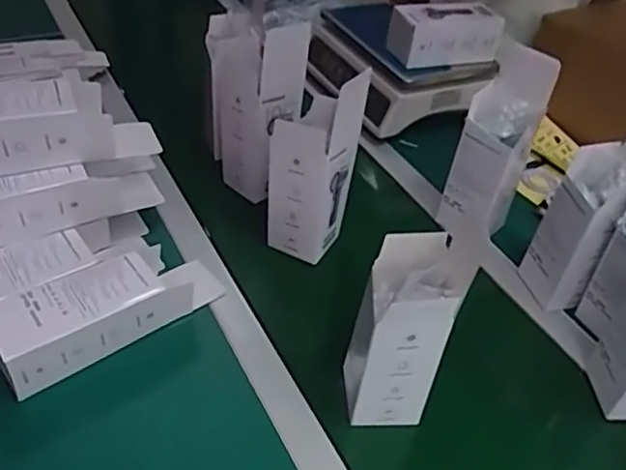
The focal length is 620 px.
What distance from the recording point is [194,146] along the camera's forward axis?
1141mm

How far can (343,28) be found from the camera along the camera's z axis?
42.47 inches

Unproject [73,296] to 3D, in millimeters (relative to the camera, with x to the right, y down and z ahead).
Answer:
(-238, 61, 622)

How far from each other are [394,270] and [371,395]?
0.413ft

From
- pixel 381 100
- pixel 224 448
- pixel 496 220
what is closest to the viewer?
pixel 224 448

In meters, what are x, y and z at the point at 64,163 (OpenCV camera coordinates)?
(-0.260, -0.074, 0.654)

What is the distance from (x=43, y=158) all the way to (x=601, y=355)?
24.37 inches

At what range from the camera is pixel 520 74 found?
71.8 cm

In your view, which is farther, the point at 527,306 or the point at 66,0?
the point at 66,0

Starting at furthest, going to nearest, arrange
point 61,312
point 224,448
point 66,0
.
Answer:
point 66,0
point 224,448
point 61,312

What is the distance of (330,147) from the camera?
0.686m

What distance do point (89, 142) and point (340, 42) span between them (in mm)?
574

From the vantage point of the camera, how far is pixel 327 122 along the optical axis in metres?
0.683

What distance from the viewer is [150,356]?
662 mm

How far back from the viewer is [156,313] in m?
0.656

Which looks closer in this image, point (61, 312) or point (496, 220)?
point (61, 312)

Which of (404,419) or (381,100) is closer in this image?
(404,419)

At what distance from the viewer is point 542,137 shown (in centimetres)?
105.0

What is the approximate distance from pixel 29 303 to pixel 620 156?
63.3 cm

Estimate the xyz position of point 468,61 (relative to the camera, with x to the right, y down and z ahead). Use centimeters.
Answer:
(24.4, -27.2, 98.1)

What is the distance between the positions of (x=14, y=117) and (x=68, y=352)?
22.9 cm

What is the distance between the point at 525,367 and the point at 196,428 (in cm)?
39.3

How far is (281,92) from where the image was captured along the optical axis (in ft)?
2.557
